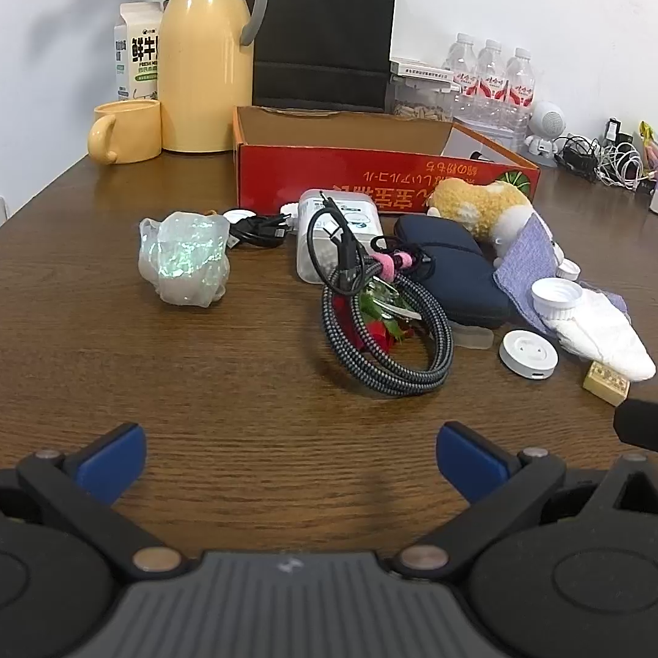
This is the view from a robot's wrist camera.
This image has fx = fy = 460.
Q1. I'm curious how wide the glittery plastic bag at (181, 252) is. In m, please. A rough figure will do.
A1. 0.06 m

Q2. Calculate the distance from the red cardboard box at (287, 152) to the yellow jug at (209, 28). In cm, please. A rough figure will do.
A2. 29 cm

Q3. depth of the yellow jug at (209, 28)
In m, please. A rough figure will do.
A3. 0.52 m

